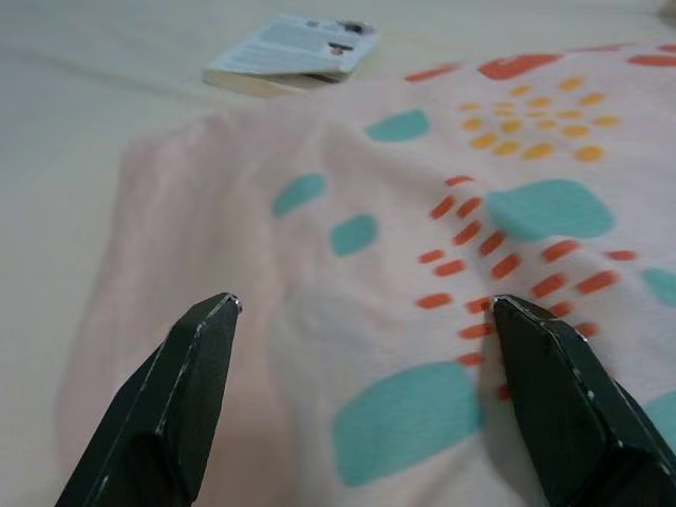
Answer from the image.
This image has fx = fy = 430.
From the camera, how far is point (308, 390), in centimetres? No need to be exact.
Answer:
About 11 centimetres
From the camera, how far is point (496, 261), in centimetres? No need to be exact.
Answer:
About 12 centimetres
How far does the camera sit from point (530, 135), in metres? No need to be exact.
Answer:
About 0.15 metres
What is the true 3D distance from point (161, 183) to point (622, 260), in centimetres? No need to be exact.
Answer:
About 23 centimetres
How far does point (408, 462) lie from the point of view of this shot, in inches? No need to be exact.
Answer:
About 4 inches
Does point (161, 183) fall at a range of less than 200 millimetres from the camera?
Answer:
Nope
